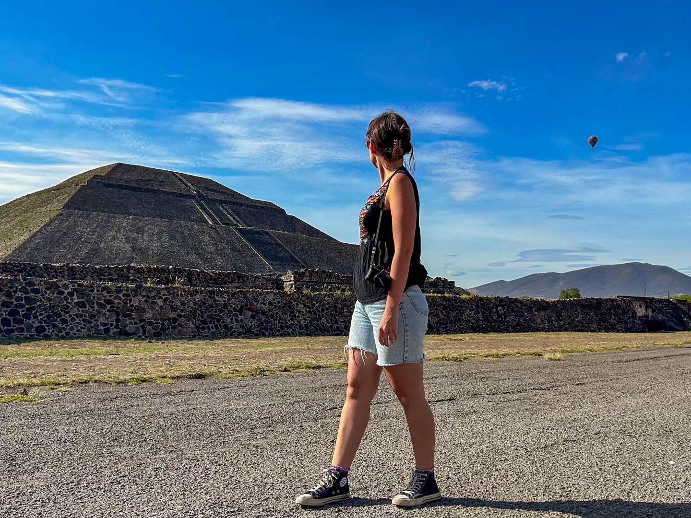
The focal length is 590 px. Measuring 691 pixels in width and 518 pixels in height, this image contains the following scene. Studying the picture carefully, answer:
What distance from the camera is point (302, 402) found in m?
6.55

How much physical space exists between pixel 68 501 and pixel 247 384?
4909mm

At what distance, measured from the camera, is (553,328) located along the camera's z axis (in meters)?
34.9

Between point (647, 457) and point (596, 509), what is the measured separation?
1.34 meters

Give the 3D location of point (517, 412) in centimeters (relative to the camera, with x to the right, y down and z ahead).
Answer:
(172, 154, 587)

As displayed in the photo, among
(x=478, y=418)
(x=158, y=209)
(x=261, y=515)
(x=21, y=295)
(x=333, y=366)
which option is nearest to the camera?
(x=261, y=515)

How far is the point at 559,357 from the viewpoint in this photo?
1297 cm

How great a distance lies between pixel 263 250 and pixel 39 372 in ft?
195

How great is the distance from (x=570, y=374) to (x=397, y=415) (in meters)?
4.92

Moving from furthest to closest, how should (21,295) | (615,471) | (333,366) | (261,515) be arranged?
(21,295) > (333,366) > (615,471) > (261,515)

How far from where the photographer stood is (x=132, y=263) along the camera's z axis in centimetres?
5126

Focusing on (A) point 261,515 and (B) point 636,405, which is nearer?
(A) point 261,515

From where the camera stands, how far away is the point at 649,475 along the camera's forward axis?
366 centimetres

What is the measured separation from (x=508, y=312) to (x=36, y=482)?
3173cm

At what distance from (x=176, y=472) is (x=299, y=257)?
66.7 metres

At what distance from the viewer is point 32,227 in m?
56.6

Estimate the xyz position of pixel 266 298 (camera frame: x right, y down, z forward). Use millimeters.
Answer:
(-3131, 1572, 23767)

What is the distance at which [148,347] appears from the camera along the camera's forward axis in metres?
15.7

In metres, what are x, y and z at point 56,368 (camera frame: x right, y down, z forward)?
(-4.68, 1.77, 9.91)

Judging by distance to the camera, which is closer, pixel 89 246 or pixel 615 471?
pixel 615 471

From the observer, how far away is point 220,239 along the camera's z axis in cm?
6710

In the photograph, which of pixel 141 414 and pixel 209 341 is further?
pixel 209 341

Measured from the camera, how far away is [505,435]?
15.8 ft
